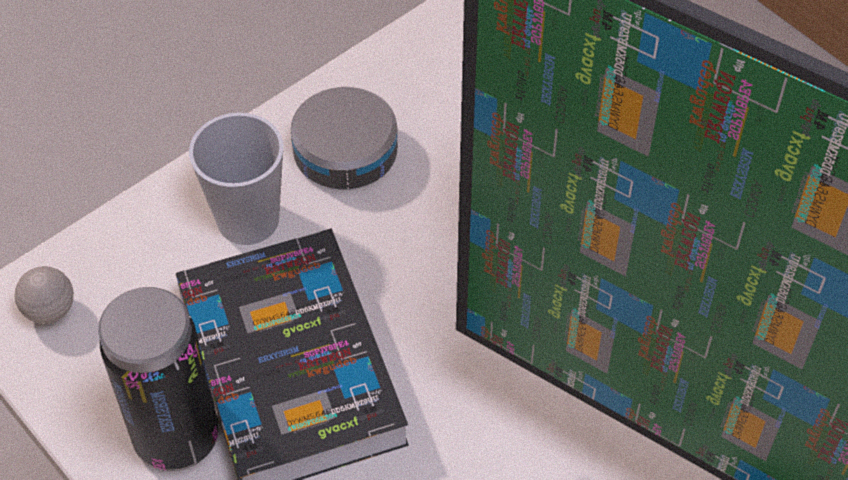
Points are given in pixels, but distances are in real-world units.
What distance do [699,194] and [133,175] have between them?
1536 millimetres

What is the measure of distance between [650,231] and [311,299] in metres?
0.36

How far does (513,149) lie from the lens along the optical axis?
830 millimetres

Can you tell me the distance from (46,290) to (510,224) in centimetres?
39.6

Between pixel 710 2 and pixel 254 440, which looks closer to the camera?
pixel 254 440

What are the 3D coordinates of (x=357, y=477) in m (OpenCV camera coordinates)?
(-0.047, 0.167, 1.061)

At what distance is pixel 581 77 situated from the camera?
2.464 feet

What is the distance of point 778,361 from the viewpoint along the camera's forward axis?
0.83 metres

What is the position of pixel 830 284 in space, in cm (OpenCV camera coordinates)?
(20.3, 2.2, 75.3)

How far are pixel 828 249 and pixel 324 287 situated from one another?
46.7 centimetres

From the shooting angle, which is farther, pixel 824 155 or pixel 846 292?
pixel 846 292

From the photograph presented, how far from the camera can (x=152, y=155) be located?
2213mm

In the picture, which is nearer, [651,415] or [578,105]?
[578,105]

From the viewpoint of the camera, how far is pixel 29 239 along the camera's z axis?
2.13 meters

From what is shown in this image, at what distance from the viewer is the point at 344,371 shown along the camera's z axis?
42.27 inches

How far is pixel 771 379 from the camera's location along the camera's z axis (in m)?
0.84

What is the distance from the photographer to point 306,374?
1.07m
